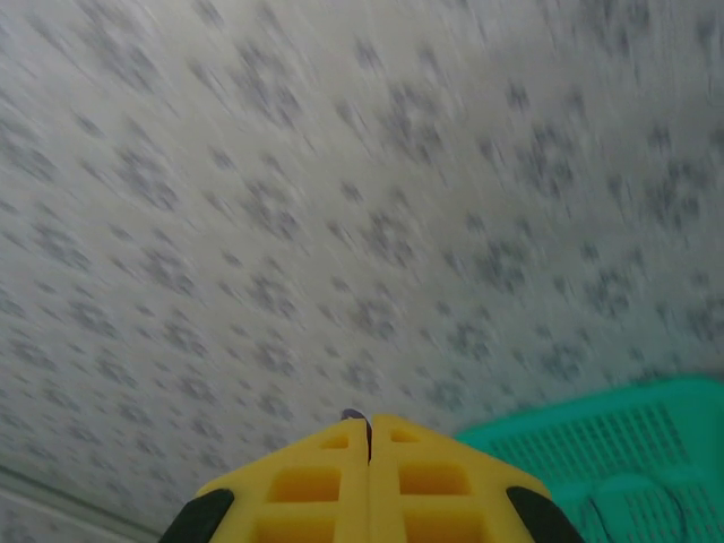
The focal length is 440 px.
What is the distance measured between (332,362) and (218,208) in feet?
0.60

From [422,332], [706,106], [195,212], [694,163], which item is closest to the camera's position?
[706,106]

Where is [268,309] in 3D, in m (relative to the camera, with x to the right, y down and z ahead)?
(-0.082, 0.032, 0.380)

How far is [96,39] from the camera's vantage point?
247 millimetres

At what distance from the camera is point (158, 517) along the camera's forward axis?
0.76m

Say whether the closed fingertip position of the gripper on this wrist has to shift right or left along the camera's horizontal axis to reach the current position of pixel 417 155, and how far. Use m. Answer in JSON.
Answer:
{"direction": "right", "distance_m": 0.033}

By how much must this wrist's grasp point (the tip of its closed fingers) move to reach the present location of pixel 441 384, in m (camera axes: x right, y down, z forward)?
(0.075, 0.073, 0.334)

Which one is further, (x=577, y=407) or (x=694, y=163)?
(x=577, y=407)

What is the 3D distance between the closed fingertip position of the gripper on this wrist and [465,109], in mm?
213

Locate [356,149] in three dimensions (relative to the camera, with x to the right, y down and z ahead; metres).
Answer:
(-0.004, -0.076, 0.276)

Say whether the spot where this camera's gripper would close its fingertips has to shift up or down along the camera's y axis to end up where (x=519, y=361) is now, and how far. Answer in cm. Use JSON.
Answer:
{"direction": "down", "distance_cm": 4.5}

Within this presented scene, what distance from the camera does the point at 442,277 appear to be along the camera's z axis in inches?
13.32

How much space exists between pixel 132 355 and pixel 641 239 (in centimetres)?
46.2

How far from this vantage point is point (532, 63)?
0.23 m

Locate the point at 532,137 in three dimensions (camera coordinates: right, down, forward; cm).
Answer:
(10.0, -8.0, 26.0)

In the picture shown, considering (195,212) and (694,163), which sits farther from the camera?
(195,212)

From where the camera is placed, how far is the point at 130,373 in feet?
1.54

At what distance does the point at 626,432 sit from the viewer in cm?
40.9

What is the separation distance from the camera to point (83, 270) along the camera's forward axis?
37.1cm

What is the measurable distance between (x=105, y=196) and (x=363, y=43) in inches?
8.47

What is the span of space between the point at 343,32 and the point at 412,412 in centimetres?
36.6

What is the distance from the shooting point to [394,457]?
7.2 centimetres

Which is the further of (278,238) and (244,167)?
(278,238)

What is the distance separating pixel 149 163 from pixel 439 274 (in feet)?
0.72

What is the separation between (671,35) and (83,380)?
0.59 metres

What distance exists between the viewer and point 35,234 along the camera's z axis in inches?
13.75

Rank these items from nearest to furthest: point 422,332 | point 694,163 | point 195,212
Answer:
point 694,163
point 195,212
point 422,332
